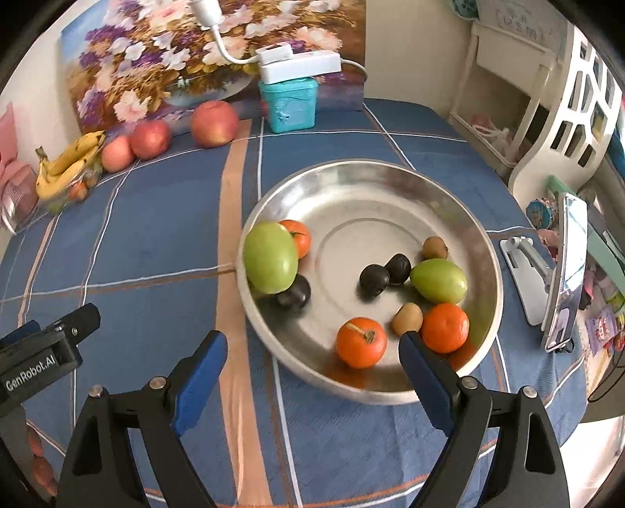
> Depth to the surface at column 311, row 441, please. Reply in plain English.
From the viewpoint of this photo, the surface at column 311, row 441 is 14.0 centimeters away.
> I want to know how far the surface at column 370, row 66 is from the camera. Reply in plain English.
From the viewpoint of this photo, the surface at column 370, row 66 is 36.2 centimeters away.
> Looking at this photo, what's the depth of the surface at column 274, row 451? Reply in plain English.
Seen from the camera, the surface at column 274, row 451 lies at a depth of 13.6 centimeters.
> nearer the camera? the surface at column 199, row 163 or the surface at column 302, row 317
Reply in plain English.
Comparing how far the surface at column 199, row 163 and the surface at column 302, row 317 are from the camera, the nearer is the surface at column 302, row 317.
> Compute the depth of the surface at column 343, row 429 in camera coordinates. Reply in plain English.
In camera coordinates, the surface at column 343, row 429 has a depth of 14.5 centimeters.
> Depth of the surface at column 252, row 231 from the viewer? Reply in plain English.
The surface at column 252, row 231 has a depth from the camera of 16.7 centimeters.
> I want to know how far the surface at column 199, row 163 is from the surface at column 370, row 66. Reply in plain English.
Measured point to point, the surface at column 199, row 163 and the surface at column 370, row 66 are 40.6 centimeters apart.
